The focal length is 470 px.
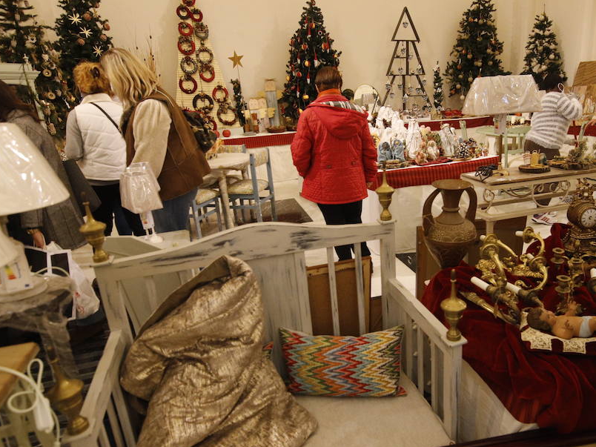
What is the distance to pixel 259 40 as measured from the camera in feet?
24.4

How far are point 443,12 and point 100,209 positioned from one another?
698cm

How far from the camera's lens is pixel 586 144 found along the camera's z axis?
10.3 ft

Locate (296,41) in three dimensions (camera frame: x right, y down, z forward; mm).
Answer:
(29, -2646, 6877)

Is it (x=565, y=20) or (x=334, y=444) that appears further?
(x=565, y=20)

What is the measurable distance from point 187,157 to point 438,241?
1.64 meters

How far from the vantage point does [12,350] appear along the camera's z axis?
122cm

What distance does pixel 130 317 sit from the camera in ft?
5.93

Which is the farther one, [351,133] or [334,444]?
[351,133]

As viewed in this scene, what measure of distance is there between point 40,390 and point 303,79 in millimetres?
6350

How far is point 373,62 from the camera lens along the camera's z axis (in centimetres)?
794

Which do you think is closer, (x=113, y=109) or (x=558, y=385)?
(x=558, y=385)

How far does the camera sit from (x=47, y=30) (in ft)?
23.1

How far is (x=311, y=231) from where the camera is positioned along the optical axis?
5.79 feet

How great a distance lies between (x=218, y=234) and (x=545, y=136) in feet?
10.2

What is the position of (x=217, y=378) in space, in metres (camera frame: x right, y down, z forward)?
(-0.25, 0.50, 1.53)

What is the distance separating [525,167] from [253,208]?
336 cm

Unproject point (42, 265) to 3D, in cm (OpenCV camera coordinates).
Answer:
(-146, 25, 298)

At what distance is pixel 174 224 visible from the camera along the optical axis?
3.21 m

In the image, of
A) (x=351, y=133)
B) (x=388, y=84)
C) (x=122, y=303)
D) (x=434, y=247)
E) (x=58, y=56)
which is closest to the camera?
(x=122, y=303)

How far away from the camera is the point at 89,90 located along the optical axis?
121 inches

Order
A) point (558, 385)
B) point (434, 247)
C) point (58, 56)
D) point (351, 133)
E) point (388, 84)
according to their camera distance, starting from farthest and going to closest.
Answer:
point (388, 84) → point (58, 56) → point (351, 133) → point (434, 247) → point (558, 385)

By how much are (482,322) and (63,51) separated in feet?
20.4
